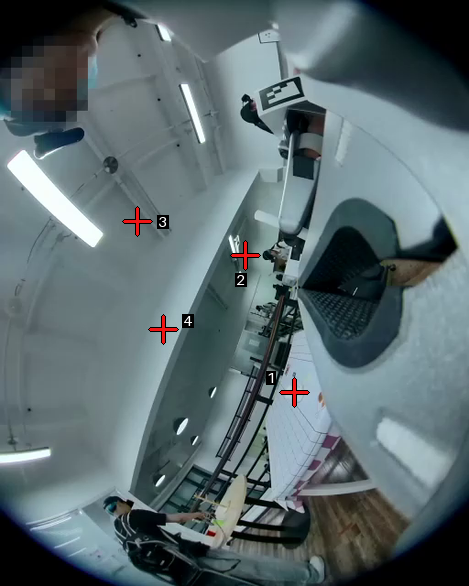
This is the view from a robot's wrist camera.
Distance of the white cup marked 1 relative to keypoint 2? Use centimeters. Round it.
569 centimetres
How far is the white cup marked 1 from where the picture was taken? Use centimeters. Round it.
70 centimetres
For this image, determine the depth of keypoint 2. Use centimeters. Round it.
592 centimetres
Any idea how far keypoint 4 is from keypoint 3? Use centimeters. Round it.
192 centimetres
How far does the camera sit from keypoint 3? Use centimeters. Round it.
202 centimetres
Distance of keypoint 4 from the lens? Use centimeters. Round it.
183 centimetres
